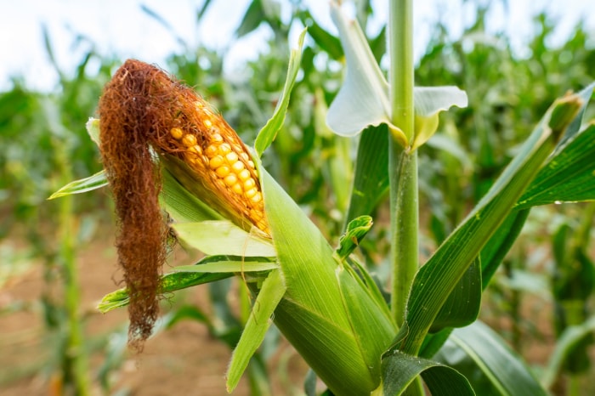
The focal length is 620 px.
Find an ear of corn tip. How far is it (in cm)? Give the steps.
Pixel: (223, 166)
Endpoints: (196, 103), (266, 230)
Size in pixels = sqrt((266 - 196)^2 + (230 - 103)^2) = 145 px
Actual size: about 9.2 cm
Distance from the camera = focal length * actual size / size in pixels = 620 * 9.2 / 145 = 39.3 cm
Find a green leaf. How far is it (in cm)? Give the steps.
Pixel: (478, 231)
Endpoints: (393, 346), (572, 96)
Size in pixels = sqrt((572 - 393)^2 + (346 - 96)^2) = 307 px
Actual size: about 18.4 cm
Distance from the camera = focal length * actual size / size in pixels = 620 * 18.4 / 307 = 37.2 cm
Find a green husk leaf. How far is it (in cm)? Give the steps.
Pixel: (167, 287)
Endpoints: (97, 306), (233, 274)
Size in pixels = sqrt((233 - 97)^2 + (306 - 274)^2) = 140 px
Actual size: about 9.3 cm
Distance from the camera = focal length * actual size / size in pixels = 620 * 9.3 / 140 = 41.2 cm
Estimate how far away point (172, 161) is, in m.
0.393
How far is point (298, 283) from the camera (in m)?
0.382
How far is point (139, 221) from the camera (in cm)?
37.1
